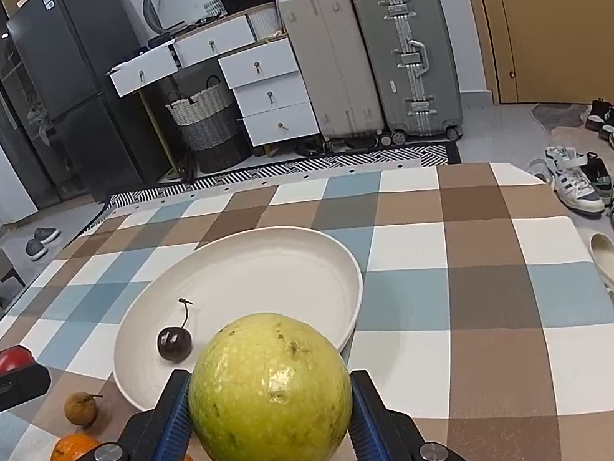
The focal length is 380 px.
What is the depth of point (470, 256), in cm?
29.3
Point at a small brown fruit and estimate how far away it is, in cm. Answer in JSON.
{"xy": [81, 408], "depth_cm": 27.7}
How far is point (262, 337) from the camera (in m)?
0.106
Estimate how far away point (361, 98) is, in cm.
158.5
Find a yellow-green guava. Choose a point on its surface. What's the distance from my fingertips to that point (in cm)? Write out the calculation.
Where the fingertips would meet: at (272, 392), depth: about 12.9 cm
Yellow-green guava: at (270, 427), depth: about 9.3 cm
Forward = object depth - fingertip depth = 9.3 - 12.9 = -3.6 cm
Right of the fingertips: about -0.1 cm
Down from the fingertips: about -0.1 cm
Distance = sqrt(forward^2 + right^2 + down^2) = sqrt((-3.6)^2 + (-0.1)^2 + (-0.1)^2) = 3.6 cm
